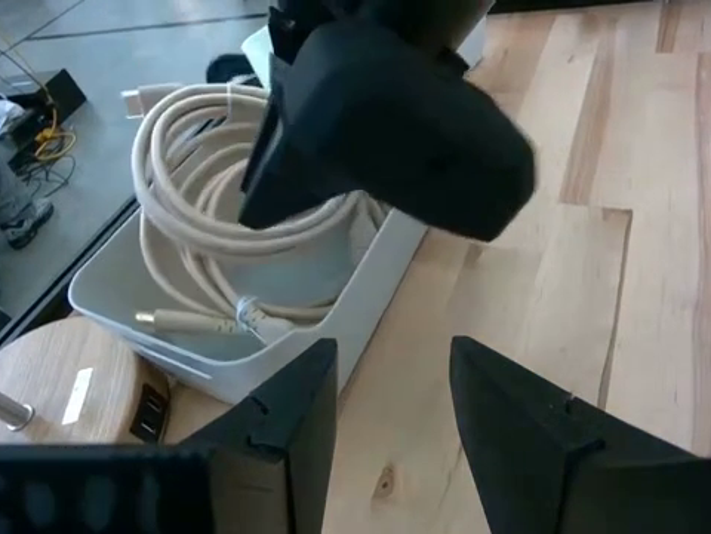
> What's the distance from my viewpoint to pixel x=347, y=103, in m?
It's 0.098 m away.
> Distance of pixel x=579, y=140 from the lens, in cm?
Around 34.2 cm.
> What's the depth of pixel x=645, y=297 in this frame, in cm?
Estimated at 25.0 cm.
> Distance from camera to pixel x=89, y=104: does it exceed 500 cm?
no
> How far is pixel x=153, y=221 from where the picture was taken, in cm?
The camera is 26.4 cm from pixel x=153, y=221.
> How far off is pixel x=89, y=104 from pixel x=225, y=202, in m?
Roughly 3.083 m.
